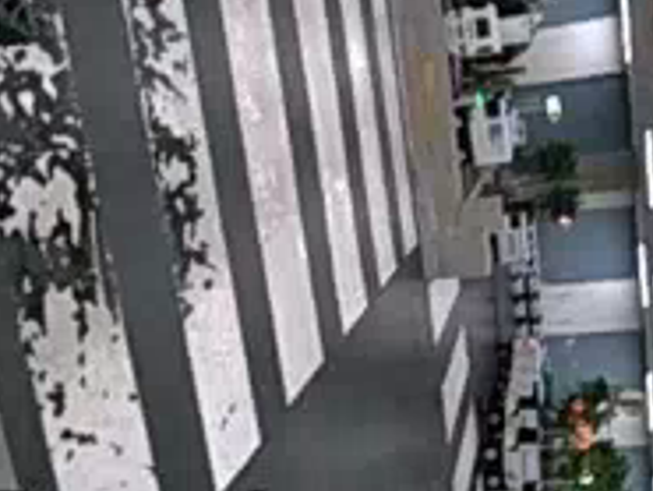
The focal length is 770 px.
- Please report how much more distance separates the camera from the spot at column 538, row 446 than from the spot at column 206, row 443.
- It's 6.84 meters deeper.
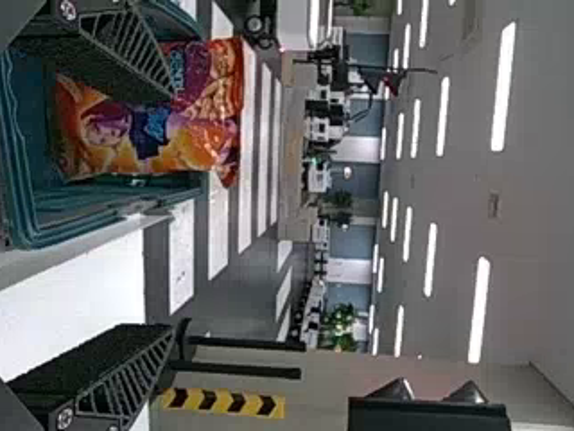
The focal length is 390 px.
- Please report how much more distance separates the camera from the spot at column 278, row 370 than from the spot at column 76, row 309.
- It's 1.91 meters deeper.
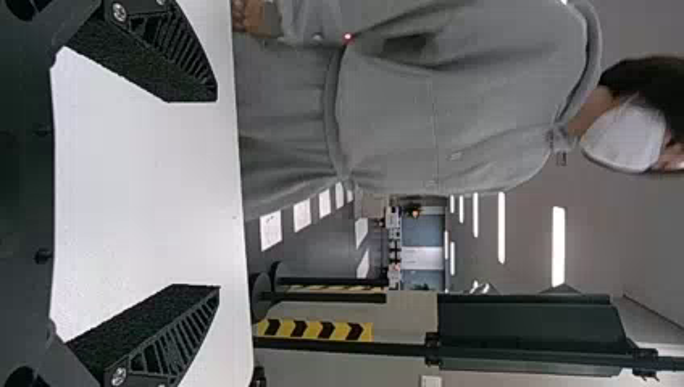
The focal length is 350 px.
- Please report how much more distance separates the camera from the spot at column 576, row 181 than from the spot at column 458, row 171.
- It's 2.73 meters deeper.
